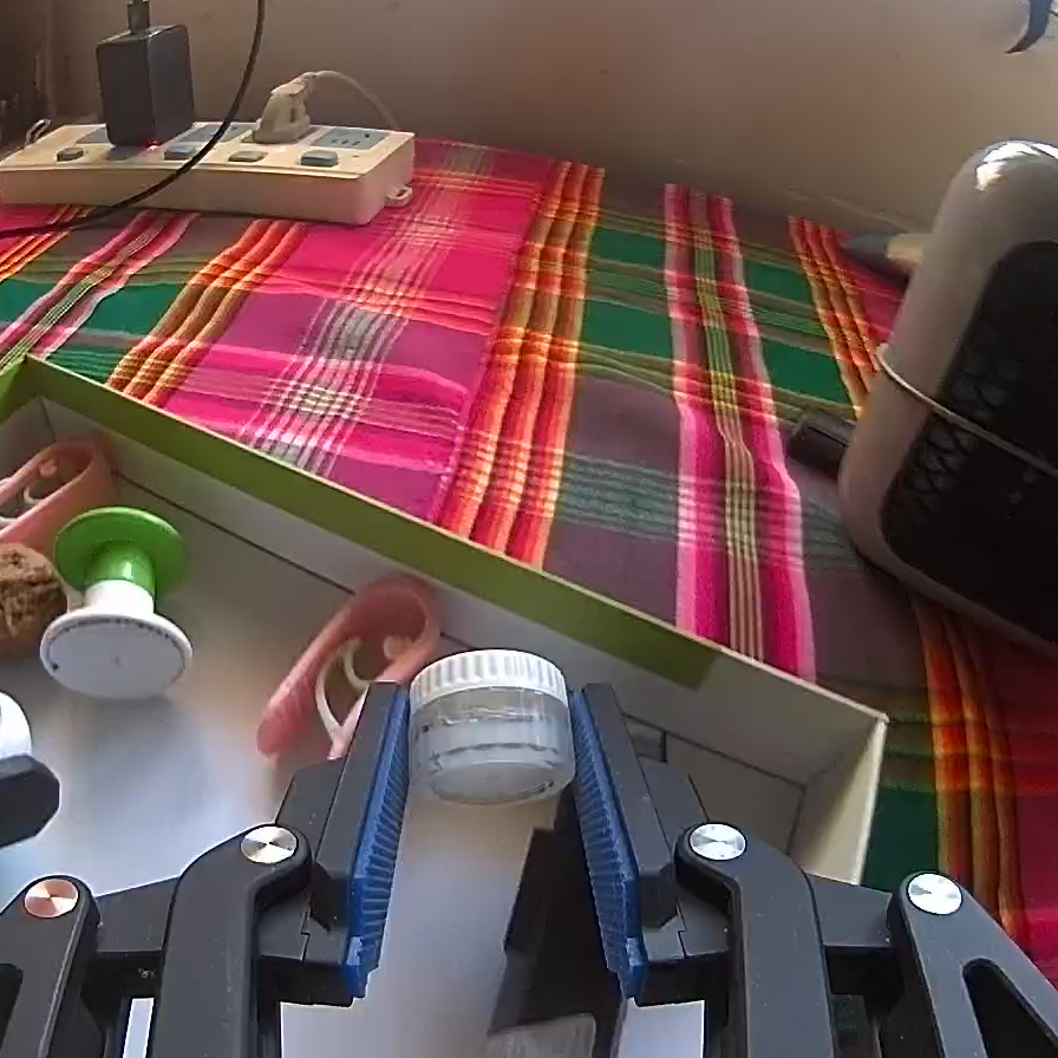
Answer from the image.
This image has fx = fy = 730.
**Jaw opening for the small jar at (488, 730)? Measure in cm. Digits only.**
2.5

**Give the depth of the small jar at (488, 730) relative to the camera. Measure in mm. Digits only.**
107

